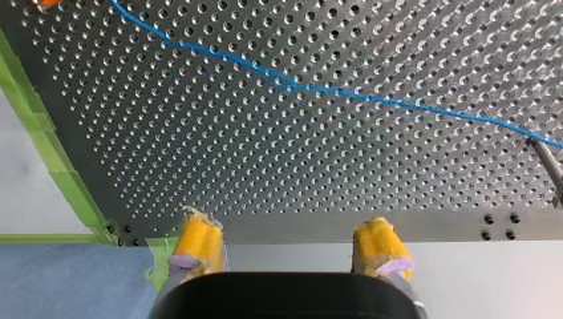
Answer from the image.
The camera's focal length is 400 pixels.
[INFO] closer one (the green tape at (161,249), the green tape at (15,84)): green tape at (15,84)
